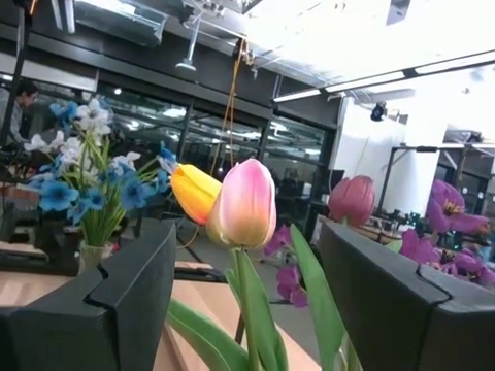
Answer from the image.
Operator: Viewed upside down, would the vase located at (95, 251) look lower in the photo than the orange-yellow tulip located at (196, 187)?
Robot: no
Operator: If you scatter-plot the objects' pixel coordinates on matplotlib's default y-up axes without inverting them, which of the vase or the orange-yellow tulip located at (196, 187) is plotted higher?
Robot: the vase
Operator: From the middle of the image, which direction, right or left, should a sideways sweep go so that it reaches the border having never met the vase?
Robot: right
Operator: Suppose the vase is dragged straight away from the orange-yellow tulip located at (196, 187). Which way does it move in the camera's view, right or left?
Robot: left
